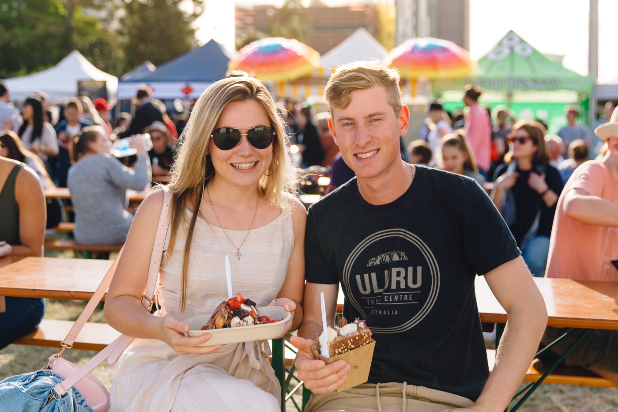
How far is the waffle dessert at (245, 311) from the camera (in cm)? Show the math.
Edges: (202, 328), (279, 319)
Actual size ~ 26.4 cm
Size in pixels = sqrt((279 - 202)**2 + (328 - 319)**2) = 78 px
Focal length ~ 580 px
Distance from the camera = focal length * actual size / size in pixels = 580 * 26.4 / 78 = 196.3 cm
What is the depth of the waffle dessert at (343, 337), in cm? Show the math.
Edges: (315, 348), (369, 328)
Actual size ~ 18.5 cm
Size in pixels = sqrt((369 - 315)**2 + (348 - 328)**2) = 58 px
Distance from the camera = focal length * actual size / size in pixels = 580 * 18.5 / 58 = 185.0 cm
